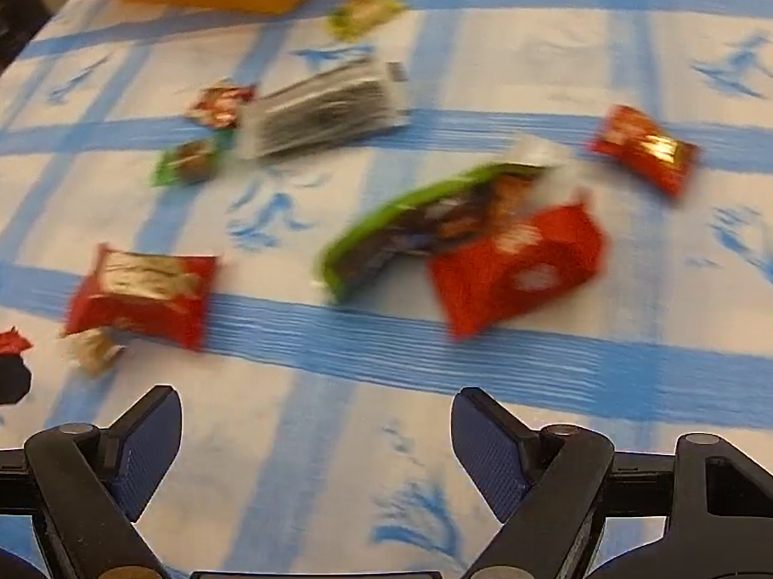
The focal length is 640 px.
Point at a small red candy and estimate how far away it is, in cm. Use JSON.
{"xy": [630, 136], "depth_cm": 23.5}
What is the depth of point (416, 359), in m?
0.228
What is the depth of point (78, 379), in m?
0.272
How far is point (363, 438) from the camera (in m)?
0.216
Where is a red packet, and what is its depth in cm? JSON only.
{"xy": [493, 278], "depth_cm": 20.8}
